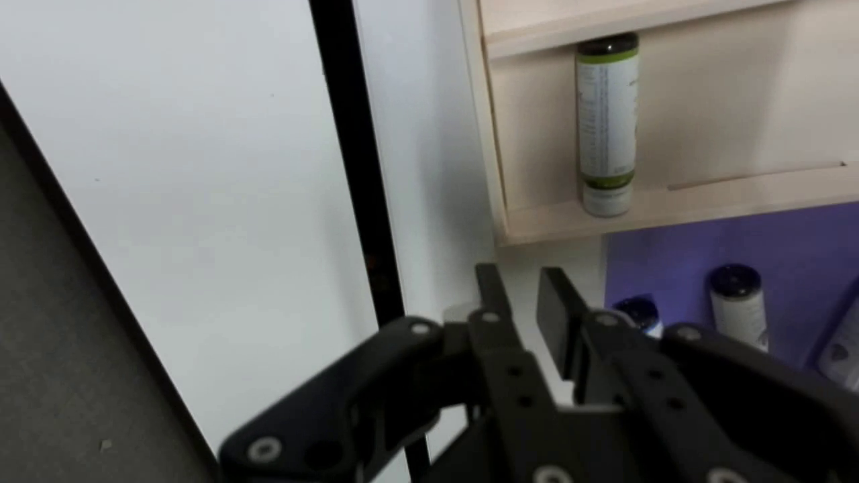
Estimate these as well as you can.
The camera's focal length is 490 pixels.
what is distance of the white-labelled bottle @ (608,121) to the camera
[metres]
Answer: 0.217 m
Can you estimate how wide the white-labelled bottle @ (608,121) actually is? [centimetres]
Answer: 2.6 cm
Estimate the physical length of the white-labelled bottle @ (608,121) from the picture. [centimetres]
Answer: 8.2 cm
